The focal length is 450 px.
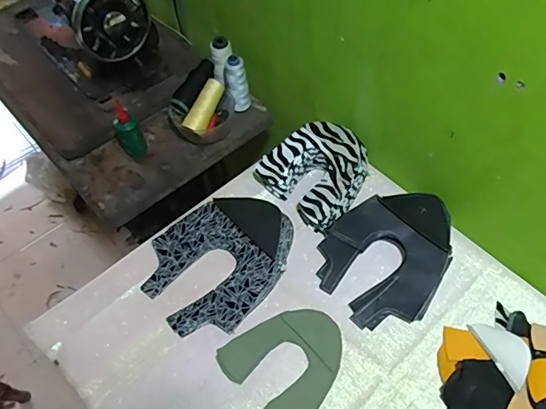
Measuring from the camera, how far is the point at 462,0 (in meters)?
0.520

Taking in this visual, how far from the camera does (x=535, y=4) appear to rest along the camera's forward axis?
18.02 inches

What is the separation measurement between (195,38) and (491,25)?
0.719m

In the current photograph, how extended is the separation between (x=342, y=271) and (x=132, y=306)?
13.07 inches

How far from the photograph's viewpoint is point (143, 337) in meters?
0.674

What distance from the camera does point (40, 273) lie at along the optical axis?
1.603 metres

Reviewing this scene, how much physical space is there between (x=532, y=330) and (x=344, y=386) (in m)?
0.291

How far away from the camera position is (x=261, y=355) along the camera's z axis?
2.128 ft

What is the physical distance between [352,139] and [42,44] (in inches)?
28.72

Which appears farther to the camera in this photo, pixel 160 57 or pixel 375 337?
pixel 160 57

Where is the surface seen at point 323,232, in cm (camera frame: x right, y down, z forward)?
(8.4, 4.8, 74.4)

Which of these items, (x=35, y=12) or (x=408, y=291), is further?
(x=35, y=12)

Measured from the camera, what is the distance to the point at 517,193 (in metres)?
0.603

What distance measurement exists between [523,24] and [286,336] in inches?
19.49

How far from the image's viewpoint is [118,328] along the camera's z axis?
68.2 cm

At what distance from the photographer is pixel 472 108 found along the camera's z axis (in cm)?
58.7

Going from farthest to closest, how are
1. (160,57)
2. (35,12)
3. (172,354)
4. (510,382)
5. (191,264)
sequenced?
(35,12), (160,57), (191,264), (172,354), (510,382)

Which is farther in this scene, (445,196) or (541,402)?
(445,196)

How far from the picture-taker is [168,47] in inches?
38.64

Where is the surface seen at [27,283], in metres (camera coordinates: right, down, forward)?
(-0.834, 0.272, 1.572)

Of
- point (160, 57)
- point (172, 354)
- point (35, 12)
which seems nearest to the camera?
point (172, 354)

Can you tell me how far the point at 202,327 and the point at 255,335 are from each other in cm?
8.1

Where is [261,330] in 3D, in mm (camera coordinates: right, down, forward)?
(-16, 190, 670)
